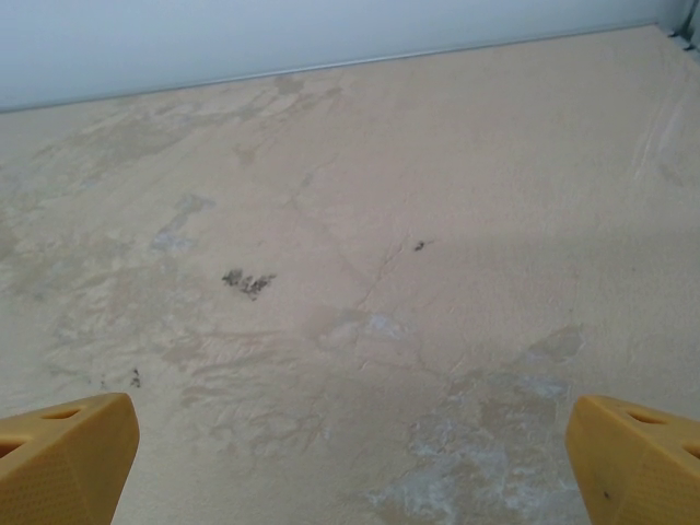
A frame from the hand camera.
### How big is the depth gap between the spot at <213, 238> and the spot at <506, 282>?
~57mm

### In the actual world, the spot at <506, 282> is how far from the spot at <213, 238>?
~180mm

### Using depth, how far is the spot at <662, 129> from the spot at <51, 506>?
~356mm

